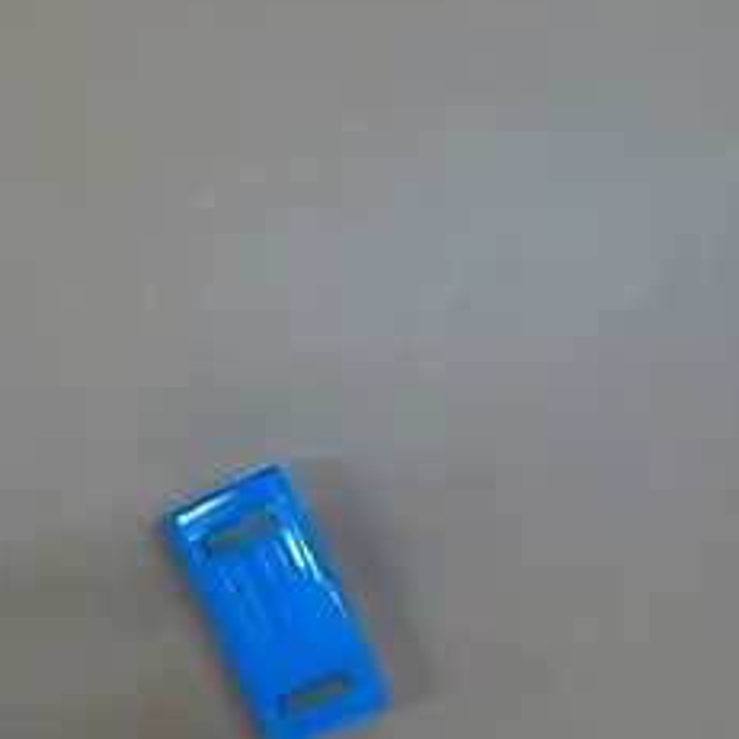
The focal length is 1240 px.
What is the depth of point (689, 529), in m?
0.514
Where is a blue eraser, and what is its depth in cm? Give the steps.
Pixel: (244, 539)
Edges: (220, 489), (333, 726)
Size in the image = sqrt((333 - 220)^2 + (726 - 489)^2) = 263 px
Physical size ≈ 10.5 cm
Depth = focal length * physical size / size in the image = 1240 * 10.5 / 263 = 49.5 cm
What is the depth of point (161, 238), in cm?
51.6
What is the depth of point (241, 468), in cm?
52.1
